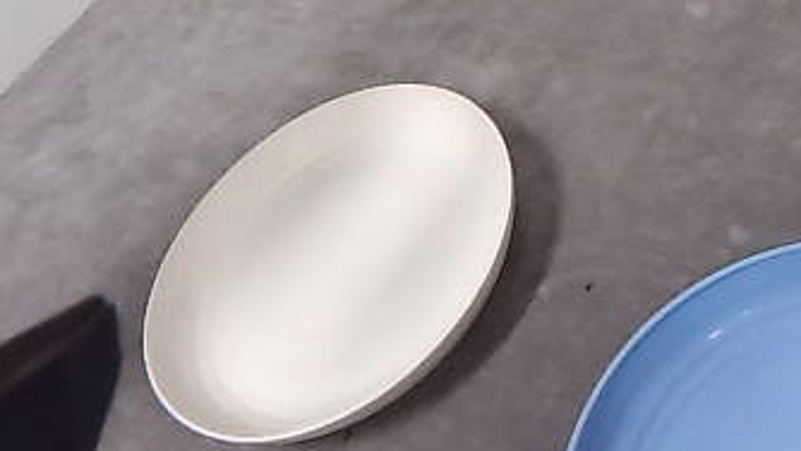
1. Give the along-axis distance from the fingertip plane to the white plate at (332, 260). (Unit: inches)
About 14.4 inches.
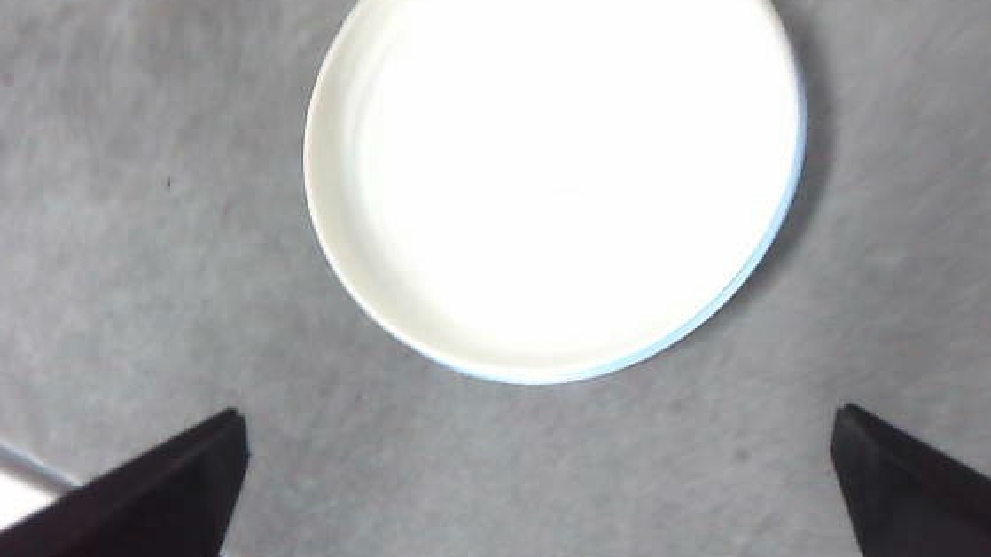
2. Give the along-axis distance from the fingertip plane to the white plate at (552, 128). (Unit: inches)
About 9.4 inches.
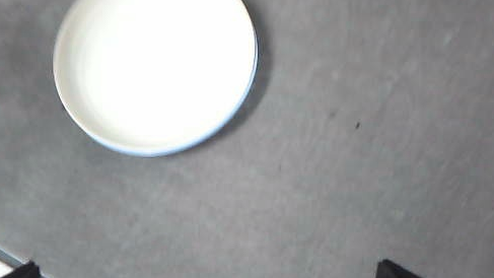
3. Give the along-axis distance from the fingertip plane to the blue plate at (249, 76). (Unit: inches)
About 12.9 inches.
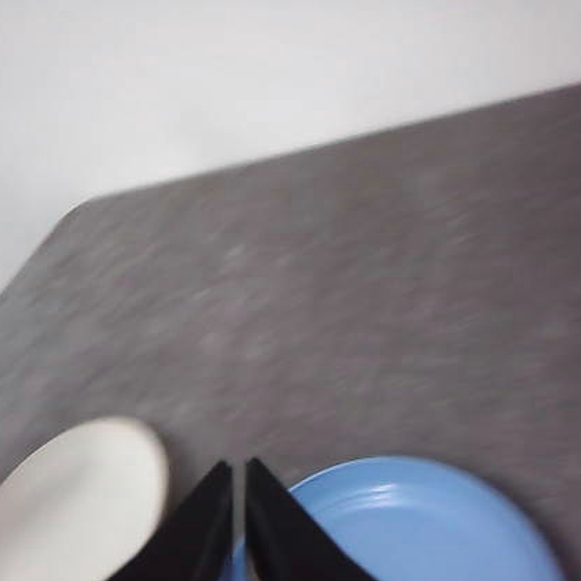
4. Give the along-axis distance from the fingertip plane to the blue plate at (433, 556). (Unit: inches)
About 7.7 inches.
